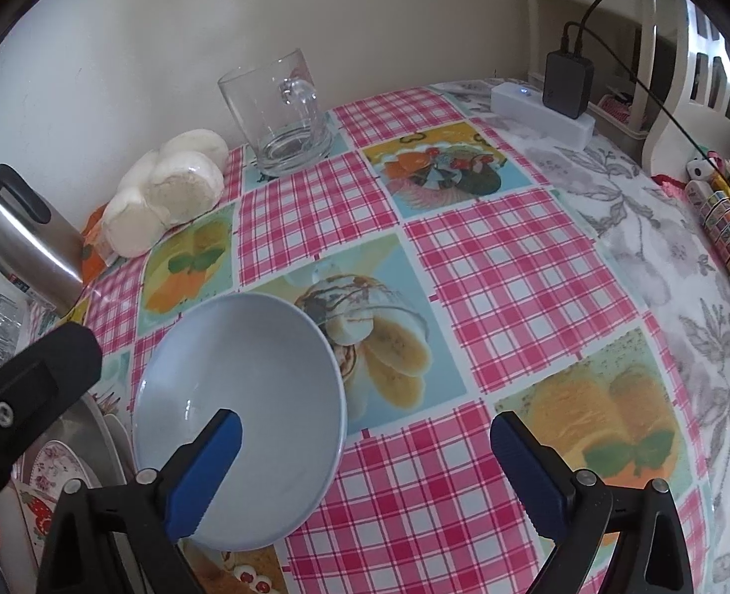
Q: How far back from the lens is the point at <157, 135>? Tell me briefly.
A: Estimated at 12.8 inches.
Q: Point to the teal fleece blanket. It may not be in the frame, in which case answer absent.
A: absent
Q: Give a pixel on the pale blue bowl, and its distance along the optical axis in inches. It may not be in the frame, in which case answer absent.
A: <239, 400>, 5.6 inches
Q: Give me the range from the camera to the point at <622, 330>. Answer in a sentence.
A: The depth is 5.4 inches.
